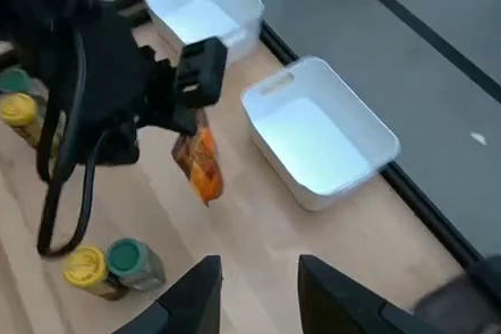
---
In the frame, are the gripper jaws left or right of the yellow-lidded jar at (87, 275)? right
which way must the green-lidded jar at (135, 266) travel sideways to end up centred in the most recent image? right
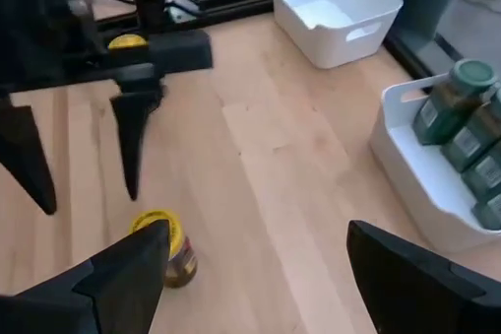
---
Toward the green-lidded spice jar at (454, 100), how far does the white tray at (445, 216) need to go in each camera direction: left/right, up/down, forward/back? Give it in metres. 0.041 metres to the right, 0.127 metres up and 0.044 metres forward
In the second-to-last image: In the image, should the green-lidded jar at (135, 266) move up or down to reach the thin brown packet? up
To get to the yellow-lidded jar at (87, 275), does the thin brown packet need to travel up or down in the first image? down
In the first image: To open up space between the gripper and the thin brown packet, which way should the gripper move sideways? right
